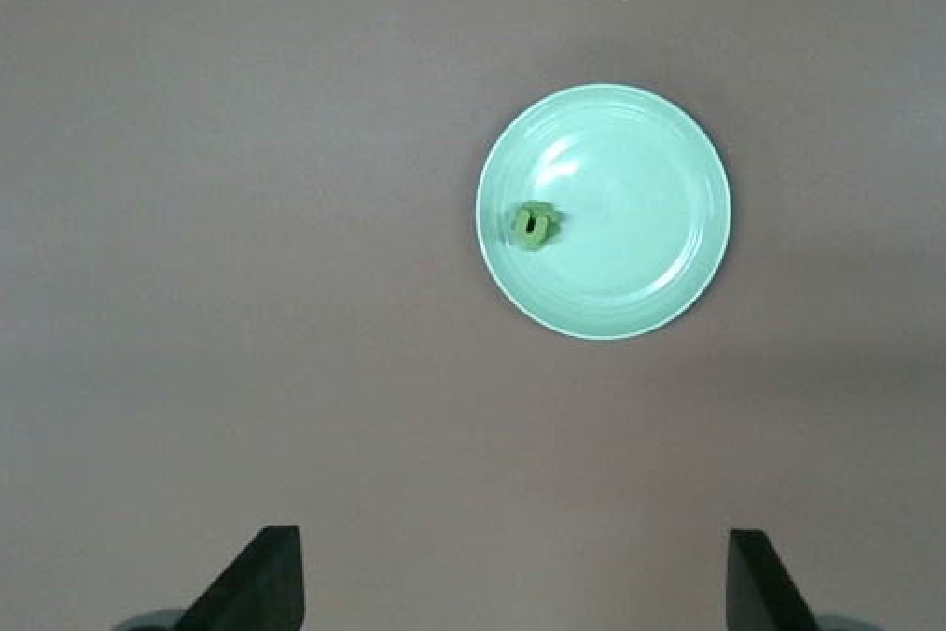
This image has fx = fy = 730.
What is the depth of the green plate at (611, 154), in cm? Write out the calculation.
Real size ≈ 19.8 cm
Opposite edges: (514, 301), (693, 121)
Size in the image = sqrt((693 - 514)^2 + (301 - 121)^2) = 254 px
Depth = focal length * real size / size in the image = 730 * 19.8 / 254 = 56.9 cm
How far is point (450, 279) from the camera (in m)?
0.61
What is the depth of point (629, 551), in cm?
63.6
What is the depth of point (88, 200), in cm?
63.5
